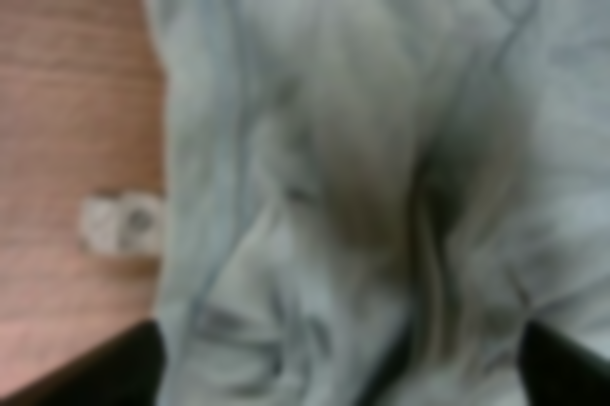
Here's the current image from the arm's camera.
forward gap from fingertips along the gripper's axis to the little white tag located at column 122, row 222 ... 22 mm.
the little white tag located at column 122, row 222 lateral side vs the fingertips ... Left.
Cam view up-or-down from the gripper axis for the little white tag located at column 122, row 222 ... Up.
